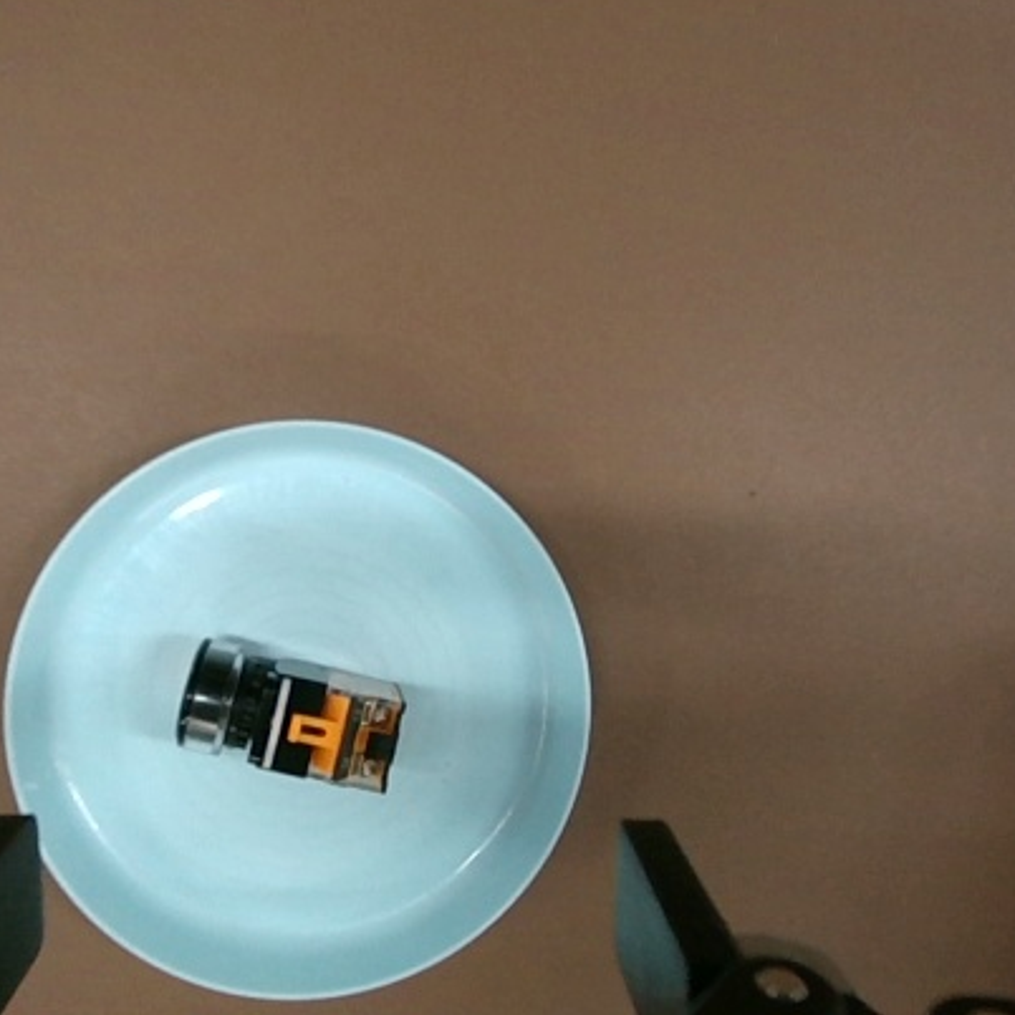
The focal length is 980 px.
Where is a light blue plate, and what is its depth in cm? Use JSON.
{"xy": [334, 544], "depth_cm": 32.5}
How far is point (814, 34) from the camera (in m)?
0.341
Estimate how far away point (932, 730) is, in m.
0.351
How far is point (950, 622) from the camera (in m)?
0.351
